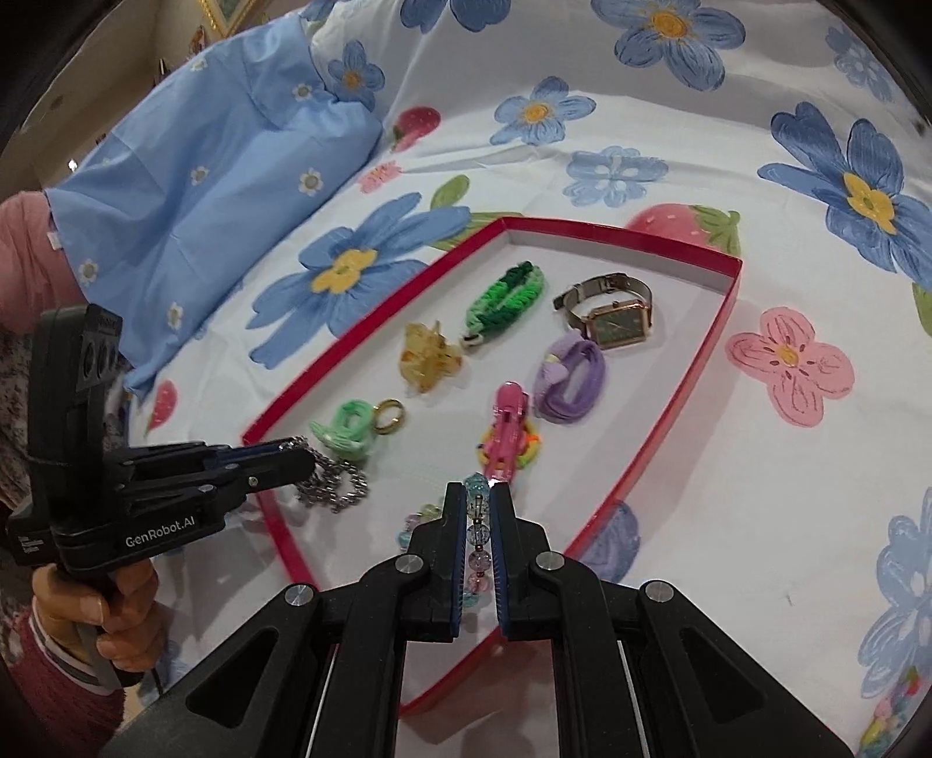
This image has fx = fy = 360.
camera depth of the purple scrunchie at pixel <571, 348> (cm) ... 18.1
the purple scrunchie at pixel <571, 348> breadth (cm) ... 3.3
